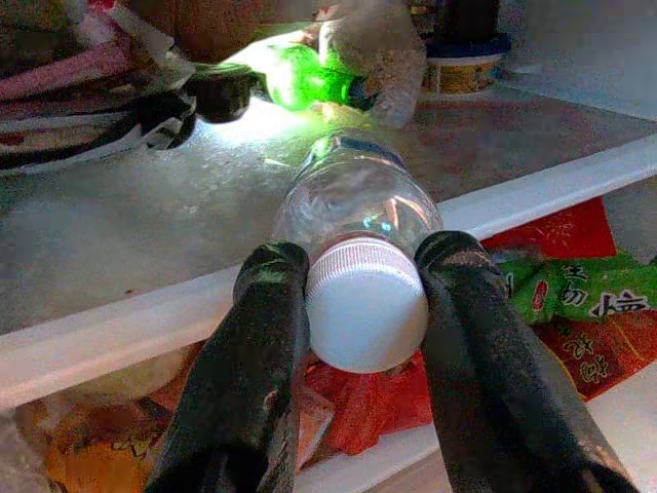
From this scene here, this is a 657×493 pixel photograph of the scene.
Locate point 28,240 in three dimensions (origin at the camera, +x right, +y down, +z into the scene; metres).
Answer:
(-0.184, -0.003, 0.252)

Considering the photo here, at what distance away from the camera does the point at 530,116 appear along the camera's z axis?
397mm

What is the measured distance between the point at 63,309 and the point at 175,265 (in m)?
0.056

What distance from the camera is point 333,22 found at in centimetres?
40.7

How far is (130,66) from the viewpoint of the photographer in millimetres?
313

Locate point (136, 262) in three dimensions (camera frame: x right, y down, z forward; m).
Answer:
(-0.109, 0.010, 0.232)

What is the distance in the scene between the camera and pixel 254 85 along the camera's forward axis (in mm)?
443

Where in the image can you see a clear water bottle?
(353, 199)

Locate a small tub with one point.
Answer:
[466, 67]

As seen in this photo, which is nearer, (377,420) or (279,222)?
(279,222)

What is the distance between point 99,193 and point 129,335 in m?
0.167

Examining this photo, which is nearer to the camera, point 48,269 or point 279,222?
point 279,222

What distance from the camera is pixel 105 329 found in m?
0.175

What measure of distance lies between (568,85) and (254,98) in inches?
13.21

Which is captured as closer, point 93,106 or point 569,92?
point 93,106

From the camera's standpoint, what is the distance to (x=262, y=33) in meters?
0.378

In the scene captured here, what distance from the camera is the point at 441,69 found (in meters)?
0.447

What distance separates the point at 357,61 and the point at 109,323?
31.6cm

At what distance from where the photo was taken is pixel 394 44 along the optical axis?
38.6cm
